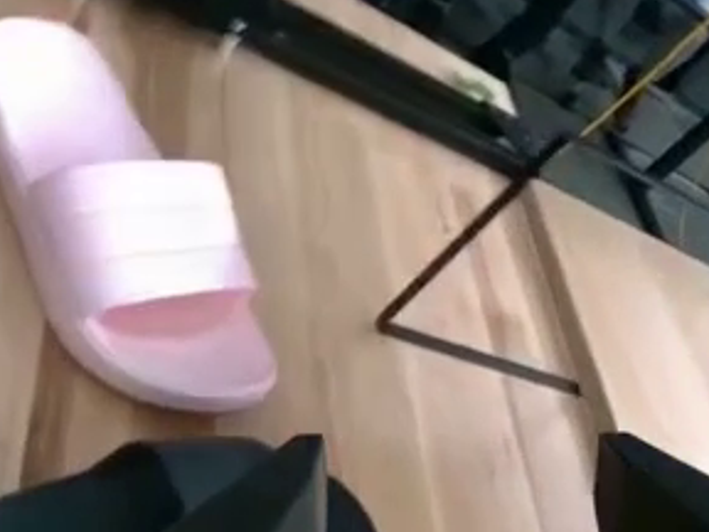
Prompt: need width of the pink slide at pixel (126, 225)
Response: 10.1 centimeters, roughly.

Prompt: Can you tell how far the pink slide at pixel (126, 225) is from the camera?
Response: Estimated at 37.3 centimeters.

